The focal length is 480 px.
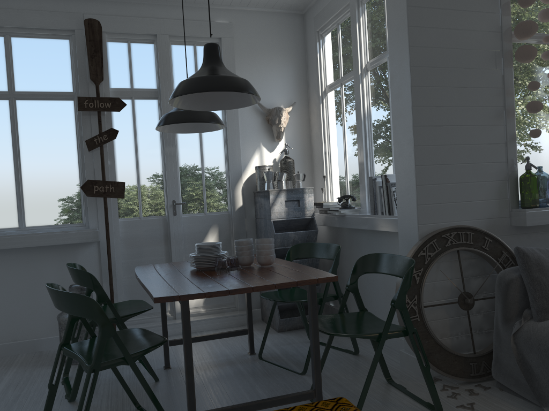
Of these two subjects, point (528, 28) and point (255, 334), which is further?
point (255, 334)

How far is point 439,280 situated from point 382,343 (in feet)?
3.41

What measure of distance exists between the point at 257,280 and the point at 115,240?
8.92ft

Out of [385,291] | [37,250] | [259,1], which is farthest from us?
[259,1]

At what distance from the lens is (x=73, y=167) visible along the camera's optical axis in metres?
5.04

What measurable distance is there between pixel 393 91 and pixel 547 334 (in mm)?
2049

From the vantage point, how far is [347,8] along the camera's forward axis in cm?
478

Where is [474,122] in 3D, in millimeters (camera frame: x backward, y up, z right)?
(-3722, 716, 1568)

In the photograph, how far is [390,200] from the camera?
13.1 feet

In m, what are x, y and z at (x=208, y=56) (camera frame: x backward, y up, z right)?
(-3.30, 1.09, -0.46)

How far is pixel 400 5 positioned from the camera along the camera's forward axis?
3.60m

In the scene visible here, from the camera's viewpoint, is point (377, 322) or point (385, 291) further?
point (385, 291)

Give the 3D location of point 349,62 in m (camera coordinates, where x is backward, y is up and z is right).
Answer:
(-4.91, 1.56, 0.78)

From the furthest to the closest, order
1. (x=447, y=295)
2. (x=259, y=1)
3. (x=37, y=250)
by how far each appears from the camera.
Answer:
1. (x=259, y=1)
2. (x=37, y=250)
3. (x=447, y=295)

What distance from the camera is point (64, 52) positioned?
5.00m

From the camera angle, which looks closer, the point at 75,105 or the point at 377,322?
the point at 377,322

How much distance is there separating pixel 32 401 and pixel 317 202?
3571mm

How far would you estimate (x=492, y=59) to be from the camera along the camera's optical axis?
3770 mm

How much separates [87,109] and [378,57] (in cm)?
295

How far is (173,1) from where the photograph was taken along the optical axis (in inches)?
207

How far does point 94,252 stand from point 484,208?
12.6 feet

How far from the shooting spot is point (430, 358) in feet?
11.1

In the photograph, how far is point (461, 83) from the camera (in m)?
3.68
